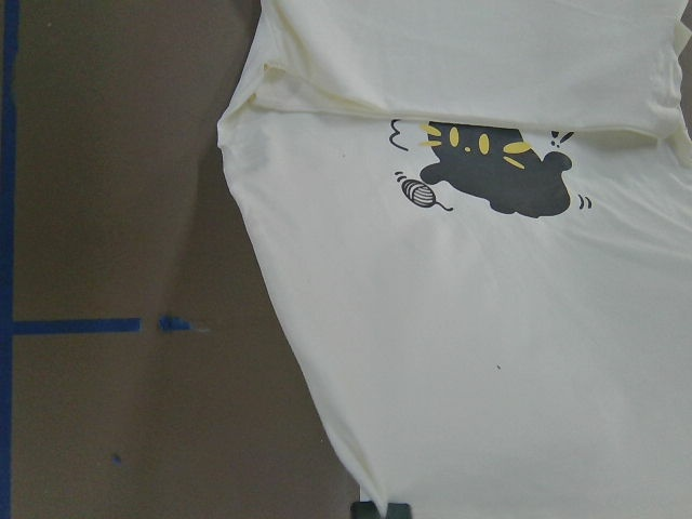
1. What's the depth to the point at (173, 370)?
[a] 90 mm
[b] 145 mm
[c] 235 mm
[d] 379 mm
[d] 379 mm
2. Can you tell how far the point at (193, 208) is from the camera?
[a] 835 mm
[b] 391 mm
[b] 391 mm
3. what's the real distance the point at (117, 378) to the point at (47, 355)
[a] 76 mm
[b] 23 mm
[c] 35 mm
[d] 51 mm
[d] 51 mm
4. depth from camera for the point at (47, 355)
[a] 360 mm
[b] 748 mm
[a] 360 mm
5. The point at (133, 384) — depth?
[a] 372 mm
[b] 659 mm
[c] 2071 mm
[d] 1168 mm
[a] 372 mm
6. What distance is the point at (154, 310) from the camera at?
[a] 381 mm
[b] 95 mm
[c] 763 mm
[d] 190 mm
[a] 381 mm
